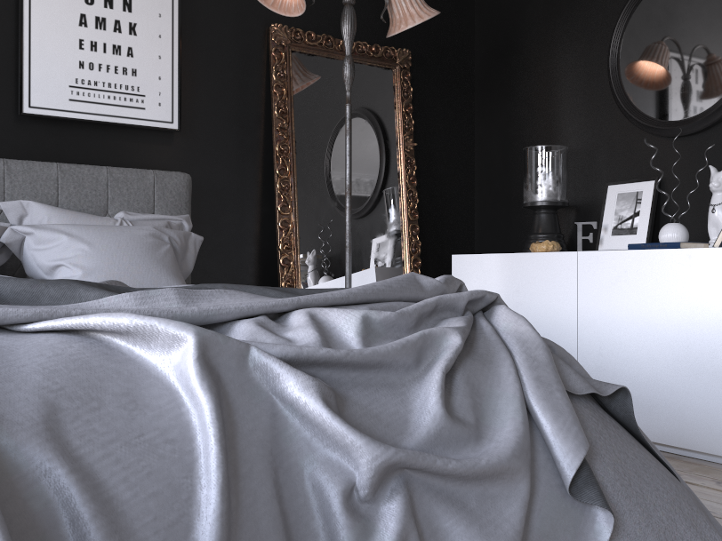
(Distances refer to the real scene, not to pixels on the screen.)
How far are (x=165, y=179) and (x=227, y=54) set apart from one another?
33.5 inches

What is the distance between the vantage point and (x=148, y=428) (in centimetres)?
132

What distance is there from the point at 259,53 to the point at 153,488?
357 centimetres

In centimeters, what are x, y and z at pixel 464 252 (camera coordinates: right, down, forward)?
(70, -12, 530)

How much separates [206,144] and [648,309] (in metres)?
2.41

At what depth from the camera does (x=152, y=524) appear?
47.7 inches

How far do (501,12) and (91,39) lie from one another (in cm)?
263

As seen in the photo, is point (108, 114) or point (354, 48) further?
point (354, 48)

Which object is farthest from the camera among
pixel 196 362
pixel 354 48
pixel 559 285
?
pixel 354 48

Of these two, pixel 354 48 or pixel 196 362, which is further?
pixel 354 48

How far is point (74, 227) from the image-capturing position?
3.31m

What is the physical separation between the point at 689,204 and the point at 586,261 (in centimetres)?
55

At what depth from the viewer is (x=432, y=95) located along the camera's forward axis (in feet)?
16.9

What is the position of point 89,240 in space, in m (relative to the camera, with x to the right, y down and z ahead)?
(-1.12, -0.12, 3.26)

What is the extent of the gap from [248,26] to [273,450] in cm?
347

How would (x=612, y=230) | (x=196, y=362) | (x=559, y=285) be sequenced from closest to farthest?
(x=196, y=362)
(x=559, y=285)
(x=612, y=230)

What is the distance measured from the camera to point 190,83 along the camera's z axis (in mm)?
4222

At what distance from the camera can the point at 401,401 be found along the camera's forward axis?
5.27 ft

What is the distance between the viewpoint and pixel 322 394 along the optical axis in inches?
57.0

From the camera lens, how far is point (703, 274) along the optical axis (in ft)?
10.6

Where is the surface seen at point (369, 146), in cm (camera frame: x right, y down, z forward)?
(5, -75, 477)

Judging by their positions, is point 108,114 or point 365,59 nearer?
point 108,114

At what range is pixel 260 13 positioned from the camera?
14.6 feet
